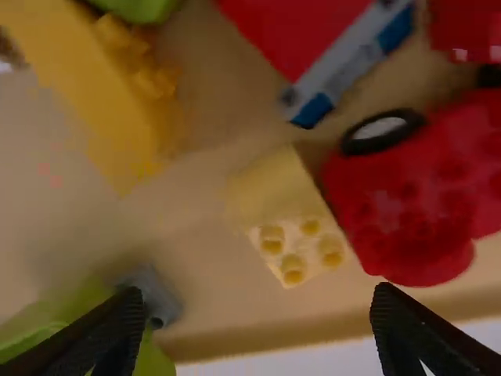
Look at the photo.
[request] camera view, up or down, to get the fingers pointed at the red vehicle located at x=415, y=197
Answer in a sentence.
[reply] For the jaws to point directly at the red vehicle located at x=415, y=197, the camera frame direction is up.
[request] Vertical misalignment, gripper frame, to the pale yellow block located at x=293, y=227: how much and which way? Answer in a sentence.
[reply] In the tool frame, the up-or-down offset from the tool line to the pale yellow block located at x=293, y=227 is 1 centimeter up.
[request] if the hand moves 5 centimeters straight ahead, does it still fall short of the pale yellow block located at x=293, y=227
Write 1 for yes and 0 for no.
[reply] 0
